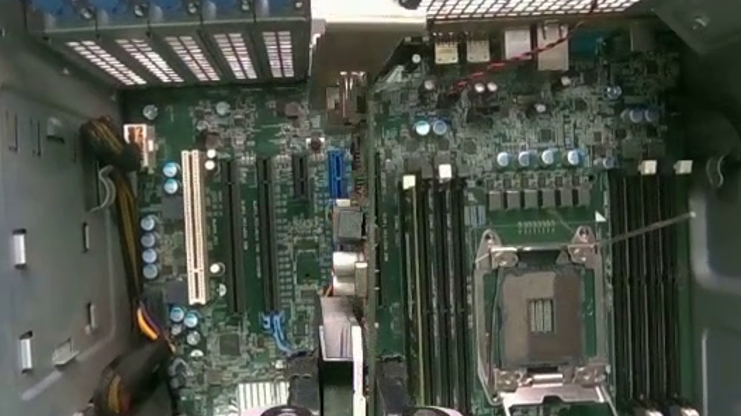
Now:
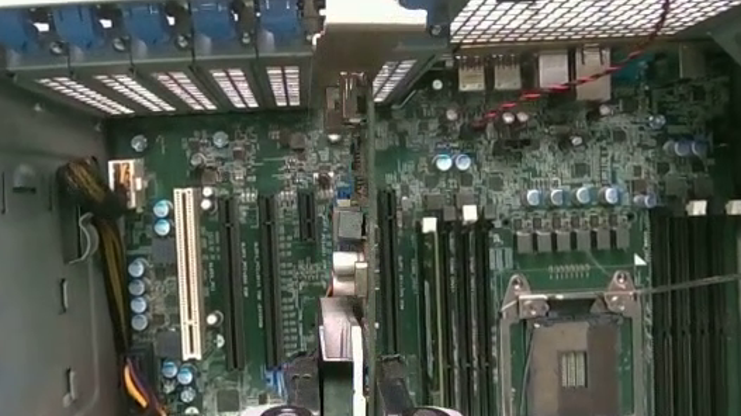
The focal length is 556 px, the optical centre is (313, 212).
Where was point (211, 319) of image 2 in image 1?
[214, 269]
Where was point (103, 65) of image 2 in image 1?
[125, 28]
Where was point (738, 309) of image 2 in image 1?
[689, 261]
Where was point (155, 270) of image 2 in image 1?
[164, 225]
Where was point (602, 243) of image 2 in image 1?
[565, 201]
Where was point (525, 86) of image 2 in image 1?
[493, 59]
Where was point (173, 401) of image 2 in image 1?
[180, 343]
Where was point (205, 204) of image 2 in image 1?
[209, 165]
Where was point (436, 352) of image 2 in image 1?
[415, 297]
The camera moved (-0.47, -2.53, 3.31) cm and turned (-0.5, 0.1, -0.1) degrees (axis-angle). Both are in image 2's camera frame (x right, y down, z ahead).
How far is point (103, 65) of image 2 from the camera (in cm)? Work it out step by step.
Match in image 1: (125, 28)
Lens distortion: small
Without the rotation = (125, 28) rotated by (0.5, -0.1, 0.1) degrees = (124, 22)
Disparity in y = 22 - 65 = -43 px
Pixels from centre = 22 - 212 = -190 px
Depth = (focal length · move down - pixels from centre · move ahead) / disparity = (556 · (-2.53) - (-190) · 3.31) / (-43) = (-1406.68 - (-628.9)) / (-43) = -777.78 / (-43) = 18.1 cm
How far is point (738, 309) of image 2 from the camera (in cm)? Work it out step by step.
Match in image 1: (689, 261)
Lens distortion: small
Without the rotation = (689, 261) rotated by (0.5, -0.1, 0.1) degrees = (687, 257)
Disparity in y = 257 - 309 = -52 px
Pixels from centre = 257 - 212 = 45 px
Depth = (focal length · move down - pixels from centre · move ahead) / disparity = (556 · (-2.53) - 45 · 3.31) / (-52) = (-1406.68 - 148.95) / (-52) = -1555.63 / (-52) = 29.9 cm
